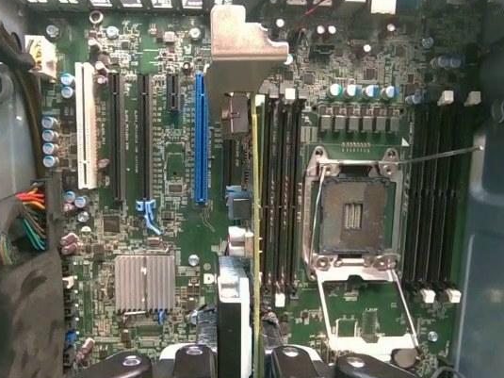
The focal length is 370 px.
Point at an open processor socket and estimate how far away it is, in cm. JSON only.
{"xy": [354, 215], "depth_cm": 28.4}
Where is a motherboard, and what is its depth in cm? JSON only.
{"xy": [161, 166], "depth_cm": 27.4}
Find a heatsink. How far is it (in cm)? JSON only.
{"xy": [144, 283], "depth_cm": 27.9}
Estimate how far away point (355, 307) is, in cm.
29.5
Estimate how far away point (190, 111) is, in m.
0.270
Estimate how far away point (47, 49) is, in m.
0.246
